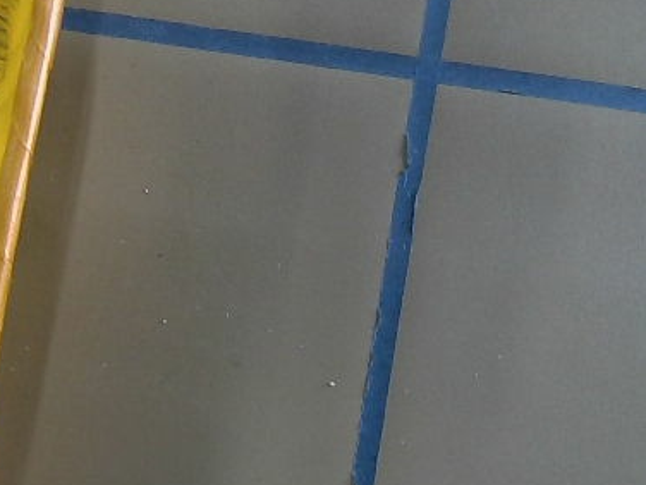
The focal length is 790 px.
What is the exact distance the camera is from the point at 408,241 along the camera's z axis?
1.135ft

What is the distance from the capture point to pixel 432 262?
345mm

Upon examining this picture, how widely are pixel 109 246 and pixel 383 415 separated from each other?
140 millimetres

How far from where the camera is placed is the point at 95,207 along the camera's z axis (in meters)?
0.342

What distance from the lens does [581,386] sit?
13.54 inches

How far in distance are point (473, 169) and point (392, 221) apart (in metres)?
0.041

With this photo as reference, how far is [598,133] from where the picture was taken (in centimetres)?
35.1

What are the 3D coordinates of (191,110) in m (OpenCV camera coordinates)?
(-0.057, -0.057, 0.346)

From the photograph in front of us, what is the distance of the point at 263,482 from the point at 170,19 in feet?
0.670

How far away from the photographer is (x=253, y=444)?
33.8 centimetres

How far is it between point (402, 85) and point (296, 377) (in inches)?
5.28

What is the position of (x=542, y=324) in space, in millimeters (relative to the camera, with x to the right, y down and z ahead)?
(94, 35, 345)

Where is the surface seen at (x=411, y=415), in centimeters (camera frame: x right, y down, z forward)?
(3.8, 7.5, 34.1)

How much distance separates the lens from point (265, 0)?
35.0cm

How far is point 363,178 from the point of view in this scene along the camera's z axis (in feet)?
1.139

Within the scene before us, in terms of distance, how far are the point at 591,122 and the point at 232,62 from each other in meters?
0.156

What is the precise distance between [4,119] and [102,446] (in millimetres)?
142

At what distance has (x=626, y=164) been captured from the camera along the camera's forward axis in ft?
1.150
